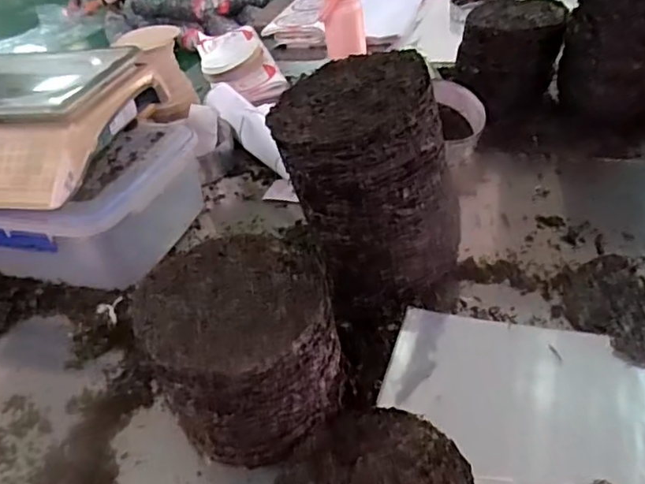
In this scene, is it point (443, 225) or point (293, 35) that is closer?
point (443, 225)

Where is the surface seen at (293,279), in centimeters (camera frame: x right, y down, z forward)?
(-3.2, 4.1, 66.3)

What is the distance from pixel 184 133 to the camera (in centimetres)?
99.4

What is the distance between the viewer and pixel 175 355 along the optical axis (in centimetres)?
59.0

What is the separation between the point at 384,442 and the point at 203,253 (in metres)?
0.29

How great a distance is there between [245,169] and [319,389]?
0.62 meters

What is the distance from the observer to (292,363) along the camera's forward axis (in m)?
0.60

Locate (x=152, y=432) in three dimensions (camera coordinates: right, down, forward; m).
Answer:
(-0.198, 0.222, 0.708)

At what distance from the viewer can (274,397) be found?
61.2 cm

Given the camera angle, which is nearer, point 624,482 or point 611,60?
point 624,482

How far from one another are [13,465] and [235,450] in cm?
27.1

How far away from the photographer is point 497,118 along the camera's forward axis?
117.9 centimetres

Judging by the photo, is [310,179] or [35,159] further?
[35,159]

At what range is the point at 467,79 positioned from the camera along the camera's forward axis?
1235mm

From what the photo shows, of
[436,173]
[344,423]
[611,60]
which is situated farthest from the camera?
[611,60]

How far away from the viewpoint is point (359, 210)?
719mm

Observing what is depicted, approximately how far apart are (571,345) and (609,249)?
218 millimetres

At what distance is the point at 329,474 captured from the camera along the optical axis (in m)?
0.62

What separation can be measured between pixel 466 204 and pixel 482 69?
0.38m

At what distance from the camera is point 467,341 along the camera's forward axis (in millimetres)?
739

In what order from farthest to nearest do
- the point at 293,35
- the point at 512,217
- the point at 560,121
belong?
the point at 293,35 → the point at 560,121 → the point at 512,217

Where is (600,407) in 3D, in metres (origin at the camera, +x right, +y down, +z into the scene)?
(0.303, 0.181, 0.656)

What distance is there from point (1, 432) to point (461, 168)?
0.82 m
